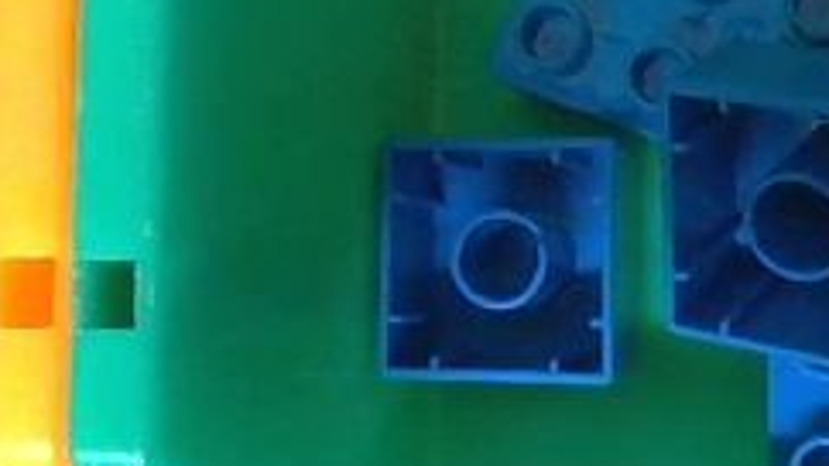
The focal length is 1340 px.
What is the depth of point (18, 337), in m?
0.13
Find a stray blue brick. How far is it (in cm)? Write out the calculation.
Location: (498, 238)
Opposite edges: (498, 142), (498, 378)
Apparent span = 378 − 142 = 236 px
Actual span ≈ 3.2 cm
Depth = focal length × actual span / apparent span = 1340 × 3.2 / 236 = 18.2 cm
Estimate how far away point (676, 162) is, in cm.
15.5
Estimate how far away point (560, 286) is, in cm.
17.7
